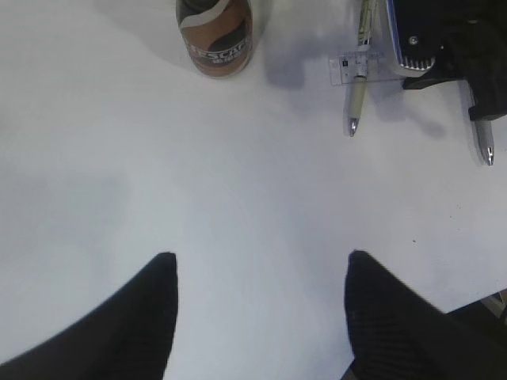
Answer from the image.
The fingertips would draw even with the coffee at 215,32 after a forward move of 0.192 m.
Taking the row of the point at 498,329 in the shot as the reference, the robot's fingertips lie above it.
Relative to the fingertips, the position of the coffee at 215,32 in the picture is higher.
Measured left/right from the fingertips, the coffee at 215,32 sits 0.030 m to the left.
